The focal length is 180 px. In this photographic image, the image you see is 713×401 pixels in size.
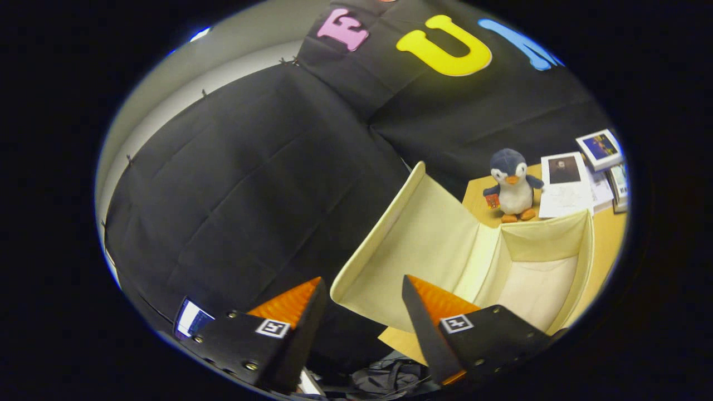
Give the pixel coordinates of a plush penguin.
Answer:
[512, 186]

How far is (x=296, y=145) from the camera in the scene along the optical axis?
0.718 metres

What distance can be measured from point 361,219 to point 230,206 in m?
0.580

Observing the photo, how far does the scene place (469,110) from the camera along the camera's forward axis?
540mm

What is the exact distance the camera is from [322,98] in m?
0.764

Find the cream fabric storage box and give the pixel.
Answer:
[535, 289]

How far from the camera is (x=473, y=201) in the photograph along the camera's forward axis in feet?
2.153

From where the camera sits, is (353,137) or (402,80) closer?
(402,80)

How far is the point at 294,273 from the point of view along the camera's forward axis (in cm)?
67.8

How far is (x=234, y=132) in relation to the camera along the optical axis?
583mm

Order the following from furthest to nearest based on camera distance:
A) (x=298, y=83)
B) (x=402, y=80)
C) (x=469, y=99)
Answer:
(x=298, y=83)
(x=402, y=80)
(x=469, y=99)

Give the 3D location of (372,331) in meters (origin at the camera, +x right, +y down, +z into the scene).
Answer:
(0.058, 0.768, 0.768)

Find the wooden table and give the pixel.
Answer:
(606, 239)

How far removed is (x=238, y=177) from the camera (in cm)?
60.1

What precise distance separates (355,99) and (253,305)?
48.96 inches

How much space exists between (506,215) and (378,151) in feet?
2.278

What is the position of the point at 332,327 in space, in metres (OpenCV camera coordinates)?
(-0.140, 0.654, 0.685)

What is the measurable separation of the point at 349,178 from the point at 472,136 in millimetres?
605

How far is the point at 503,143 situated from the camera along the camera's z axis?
541mm

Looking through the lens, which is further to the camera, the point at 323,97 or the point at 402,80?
the point at 323,97
